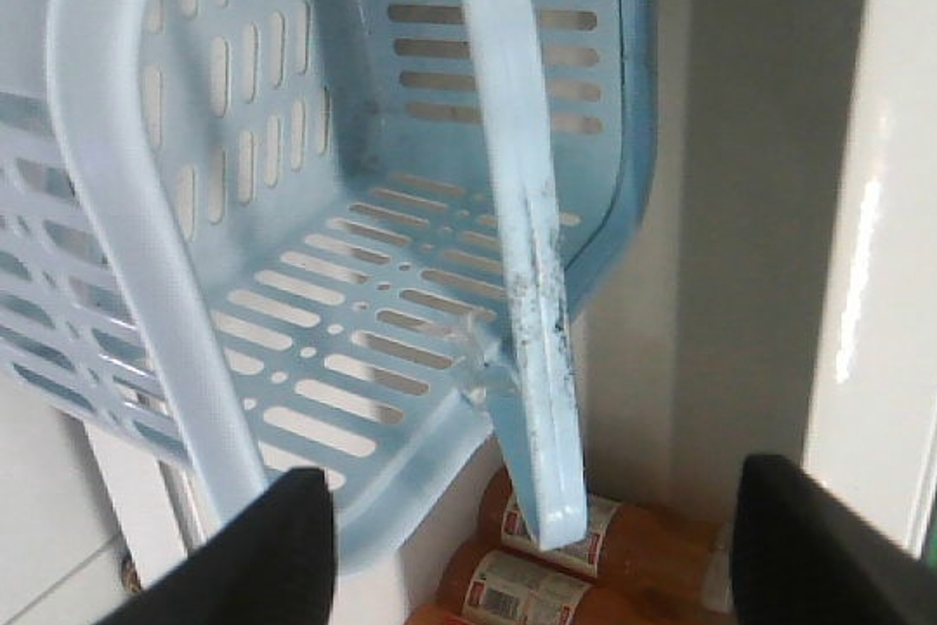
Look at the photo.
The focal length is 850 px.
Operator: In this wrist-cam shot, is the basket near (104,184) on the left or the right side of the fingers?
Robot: Left, that's it.
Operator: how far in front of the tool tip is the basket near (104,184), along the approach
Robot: Roughly 7.0 cm.
